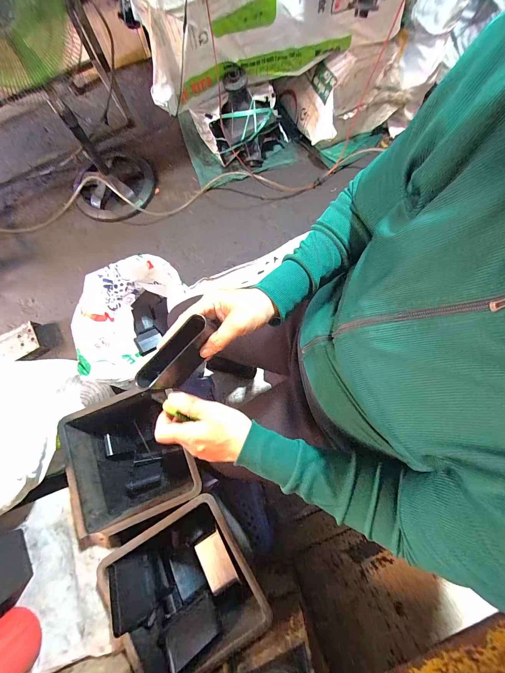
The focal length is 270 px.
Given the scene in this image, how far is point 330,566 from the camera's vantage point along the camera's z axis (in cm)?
67.8

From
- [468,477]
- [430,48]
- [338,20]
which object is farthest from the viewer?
[430,48]

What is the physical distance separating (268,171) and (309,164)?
23.5 centimetres

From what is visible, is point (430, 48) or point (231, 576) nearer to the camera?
point (231, 576)

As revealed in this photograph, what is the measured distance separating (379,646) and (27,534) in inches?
31.17

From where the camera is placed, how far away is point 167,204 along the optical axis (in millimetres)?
1321

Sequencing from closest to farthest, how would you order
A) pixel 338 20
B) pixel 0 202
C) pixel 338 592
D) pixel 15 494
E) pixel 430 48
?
pixel 15 494 → pixel 338 592 → pixel 338 20 → pixel 430 48 → pixel 0 202

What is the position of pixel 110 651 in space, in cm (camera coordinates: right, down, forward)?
(-28.6, 63.3, 54.1)

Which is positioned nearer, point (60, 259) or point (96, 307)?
point (96, 307)

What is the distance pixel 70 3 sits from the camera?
0.97m

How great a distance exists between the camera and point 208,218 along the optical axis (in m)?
1.29

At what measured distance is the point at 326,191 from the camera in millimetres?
1352

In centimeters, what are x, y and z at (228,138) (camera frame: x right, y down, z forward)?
(-10.4, -87.0, 118.6)

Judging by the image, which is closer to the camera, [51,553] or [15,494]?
[15,494]

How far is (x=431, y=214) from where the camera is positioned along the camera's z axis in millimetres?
199

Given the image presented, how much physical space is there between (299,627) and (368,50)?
1.82 meters

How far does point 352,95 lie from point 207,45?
0.62m

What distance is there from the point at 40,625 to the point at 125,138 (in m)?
1.73

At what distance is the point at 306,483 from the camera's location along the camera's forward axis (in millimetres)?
316

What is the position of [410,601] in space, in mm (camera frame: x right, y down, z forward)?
(365, 614, 623)

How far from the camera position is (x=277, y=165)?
1.32 meters

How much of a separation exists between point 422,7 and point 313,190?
0.70 m

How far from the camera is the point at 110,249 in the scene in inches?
51.67
